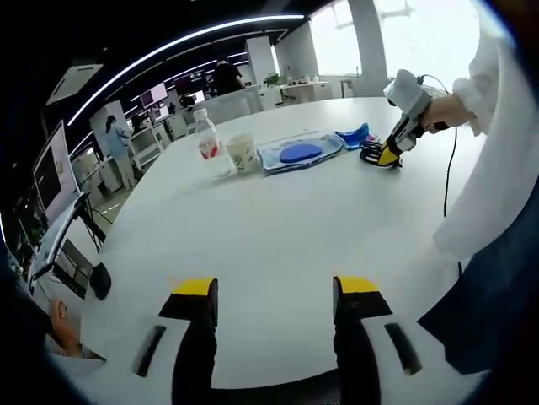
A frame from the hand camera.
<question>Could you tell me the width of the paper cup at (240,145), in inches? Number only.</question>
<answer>2.3</answer>
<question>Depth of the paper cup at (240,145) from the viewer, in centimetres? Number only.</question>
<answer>36.7</answer>
